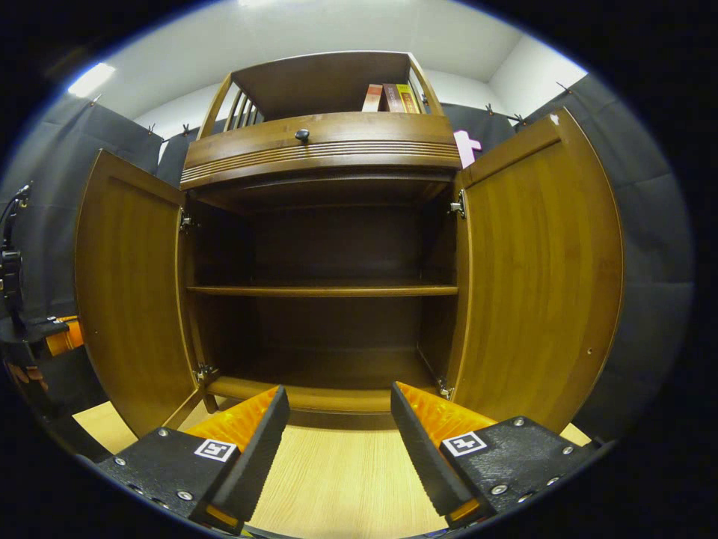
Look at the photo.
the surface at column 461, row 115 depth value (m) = 0.929
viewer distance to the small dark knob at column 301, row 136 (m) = 0.368
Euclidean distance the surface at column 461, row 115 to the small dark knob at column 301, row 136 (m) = 1.076
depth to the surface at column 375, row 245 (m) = 0.800
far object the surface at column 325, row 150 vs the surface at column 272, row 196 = surface at column 272, row 196
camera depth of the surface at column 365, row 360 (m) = 0.714
